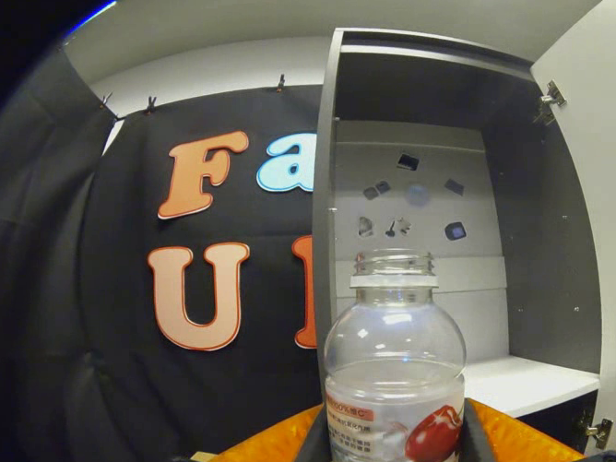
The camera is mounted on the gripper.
Is pixel (503, 391) farther from the camera than pixel (377, 78), or is it the other way around?
[a] pixel (503, 391)
[b] pixel (377, 78)
Answer:
b
Give me the depth of pixel (564, 388).
[a] 39.6 cm
[b] 19.8 cm
Answer:
b
closer one? pixel (407, 380) / pixel (254, 322)
[a] pixel (407, 380)
[b] pixel (254, 322)
Answer:
a
Which one's nearer, pixel (437, 68) or pixel (325, 203)?
[a] pixel (325, 203)
[b] pixel (437, 68)
Answer:
a
Calculate the distance from pixel (437, 68) to pixel (407, 380).
[a] 53.2 cm
[b] 87.9 cm
[c] 32.2 cm
Answer:
a
